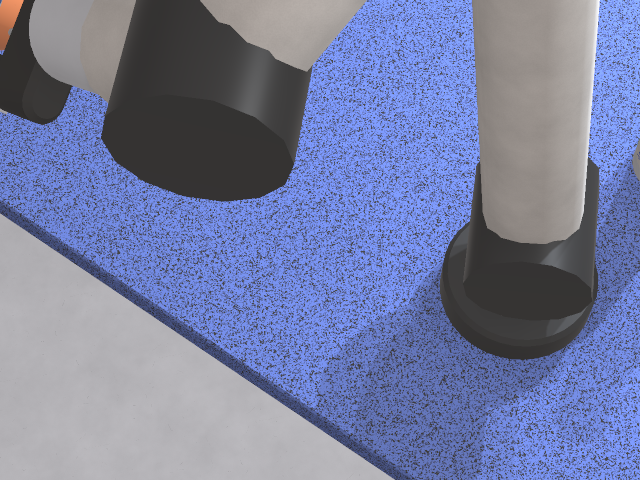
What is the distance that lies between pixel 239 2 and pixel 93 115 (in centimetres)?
60.4

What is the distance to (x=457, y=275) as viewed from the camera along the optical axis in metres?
1.118

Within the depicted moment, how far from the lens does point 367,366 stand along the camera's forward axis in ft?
3.668

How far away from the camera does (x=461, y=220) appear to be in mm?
1182

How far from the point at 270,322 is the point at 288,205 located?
0.113m

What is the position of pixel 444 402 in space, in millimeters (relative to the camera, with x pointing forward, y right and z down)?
(1103, 101, 131)

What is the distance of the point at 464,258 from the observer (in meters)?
1.126

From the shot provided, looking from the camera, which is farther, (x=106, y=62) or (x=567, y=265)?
(x=567, y=265)

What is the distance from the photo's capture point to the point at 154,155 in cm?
68.9

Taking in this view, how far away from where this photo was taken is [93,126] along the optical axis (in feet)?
4.028

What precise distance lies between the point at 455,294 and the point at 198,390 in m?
0.884

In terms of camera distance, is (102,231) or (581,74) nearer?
(581,74)

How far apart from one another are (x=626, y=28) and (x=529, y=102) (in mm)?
478

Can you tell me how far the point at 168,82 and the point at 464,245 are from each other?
20.92 inches

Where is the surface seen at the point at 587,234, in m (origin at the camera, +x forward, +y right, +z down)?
(1.023, 0.200, -0.004)

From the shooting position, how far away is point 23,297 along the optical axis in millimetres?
2000

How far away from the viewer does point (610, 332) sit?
1.132 metres

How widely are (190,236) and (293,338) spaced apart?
0.131 metres

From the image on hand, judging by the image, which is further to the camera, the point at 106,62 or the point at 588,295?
the point at 588,295

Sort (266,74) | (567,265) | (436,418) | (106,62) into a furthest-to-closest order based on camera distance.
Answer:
1. (436,418)
2. (567,265)
3. (106,62)
4. (266,74)

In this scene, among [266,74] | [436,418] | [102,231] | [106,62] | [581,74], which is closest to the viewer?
[266,74]

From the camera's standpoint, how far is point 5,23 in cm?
89.2

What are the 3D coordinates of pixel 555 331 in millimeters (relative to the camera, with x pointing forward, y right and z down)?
(1095, 189, 73)
